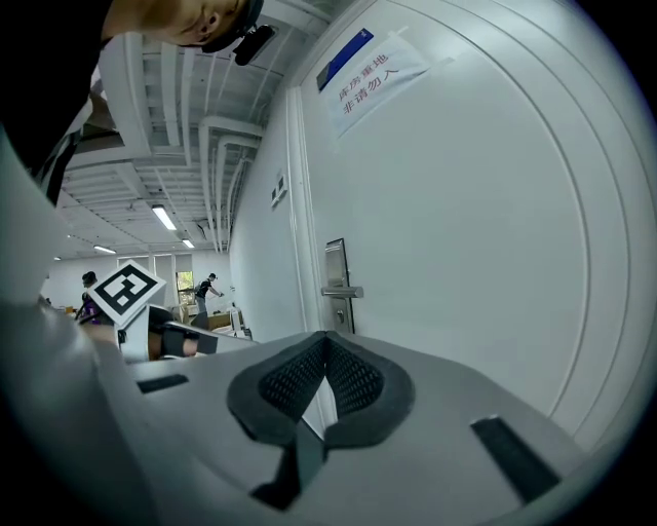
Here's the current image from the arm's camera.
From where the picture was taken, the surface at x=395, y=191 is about twenty-six centimetres away.
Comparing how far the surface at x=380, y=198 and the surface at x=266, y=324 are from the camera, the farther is the surface at x=266, y=324.
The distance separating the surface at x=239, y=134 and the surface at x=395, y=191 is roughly one hundred forty-eight centimetres.
